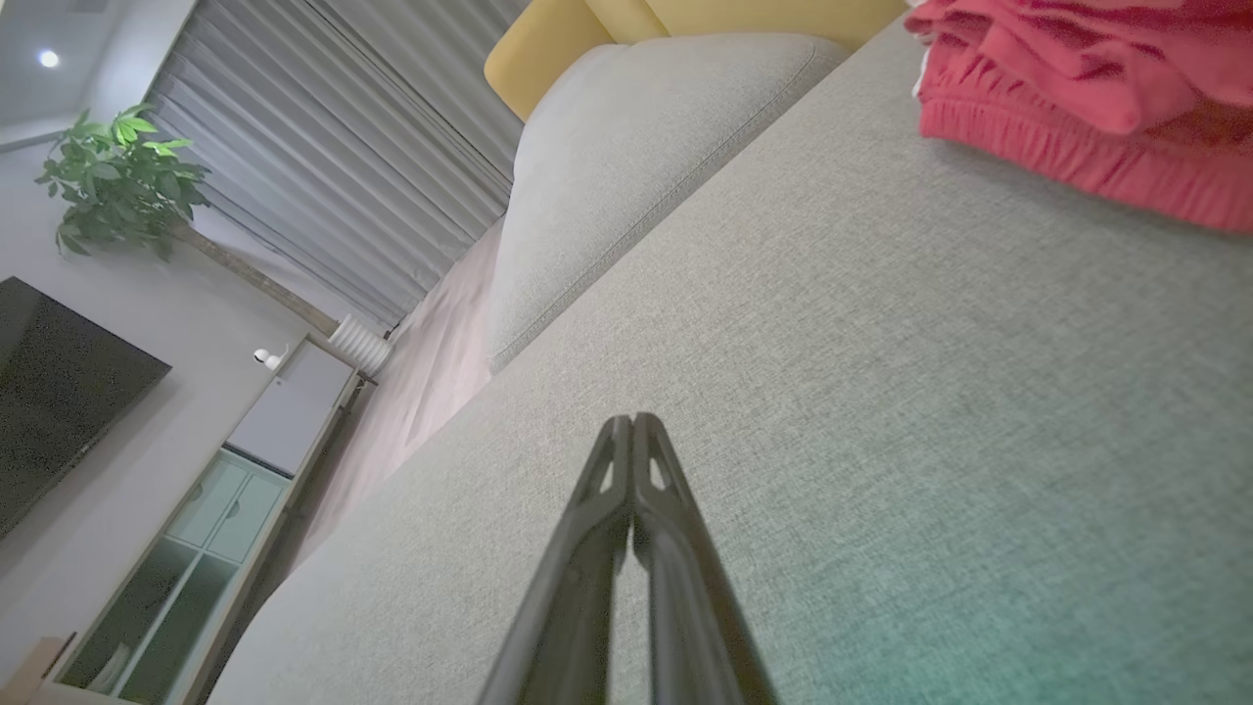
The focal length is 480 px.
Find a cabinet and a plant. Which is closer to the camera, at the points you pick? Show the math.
Cabinet: pixel (236, 490), depth ≈ 198.8 cm
Plant: pixel (121, 176), depth ≈ 230.7 cm
Comparison: 198.8 < 230.7
Closer: cabinet
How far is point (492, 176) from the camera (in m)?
3.40
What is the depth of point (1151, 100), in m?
0.09
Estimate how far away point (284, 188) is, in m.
3.25
